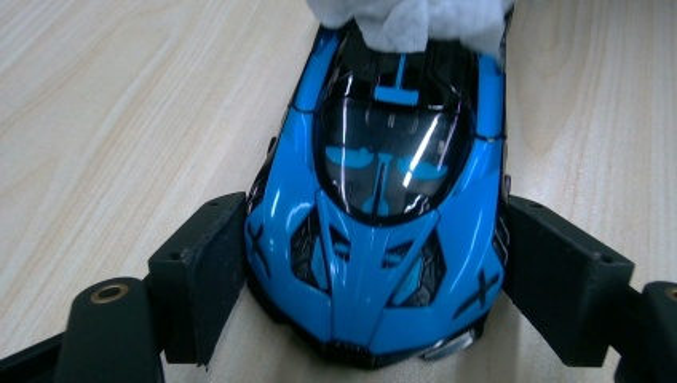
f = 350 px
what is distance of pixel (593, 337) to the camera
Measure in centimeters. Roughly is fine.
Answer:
Approx. 6 centimeters
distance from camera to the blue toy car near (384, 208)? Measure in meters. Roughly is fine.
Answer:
Approx. 0.08 meters
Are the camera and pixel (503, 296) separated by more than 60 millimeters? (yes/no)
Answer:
Yes
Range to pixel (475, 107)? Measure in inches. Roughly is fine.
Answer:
Approx. 3 inches
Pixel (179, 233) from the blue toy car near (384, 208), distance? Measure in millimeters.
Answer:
Approx. 43 millimeters
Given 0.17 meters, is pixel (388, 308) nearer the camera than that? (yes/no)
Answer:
Yes
